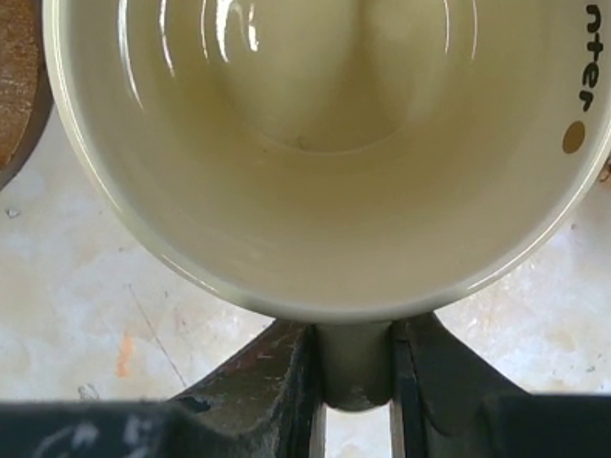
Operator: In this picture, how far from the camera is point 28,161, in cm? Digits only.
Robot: 18.6
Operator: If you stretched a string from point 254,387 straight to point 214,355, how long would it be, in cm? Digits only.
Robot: 12.1
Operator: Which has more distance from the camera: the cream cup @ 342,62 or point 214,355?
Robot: point 214,355
